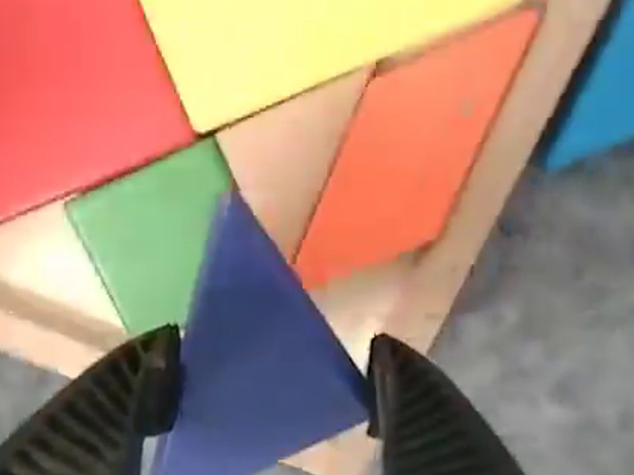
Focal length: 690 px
i need the depth for the green square @ (145, 225)
Answer in millimetres.
=> 140
what is distance between the dark blue triangle @ (245, 376) and the green square @ (145, 225)
Answer in millimetres.
=> 42
The spot at (521, 158) is it farther from camera than the spot at (252, 374)? Write 1 for yes and 0 for no.
=> 1
Check whether the distance from the camera to the dark blue triangle @ (245, 376) is below 53 mm. Write 1 for yes and 0 for no.
=> 0
Say how far the spot at (225, 370) is from the spot at (521, 158). Answer in millimetres.
=> 72
Nearer to camera: the spot at (87, 197), or the spot at (225, 370)?
=> spot at (225, 370)
How far into the scene is the spot at (251, 77), counting from the camera? Answer in millimetres.
=> 135
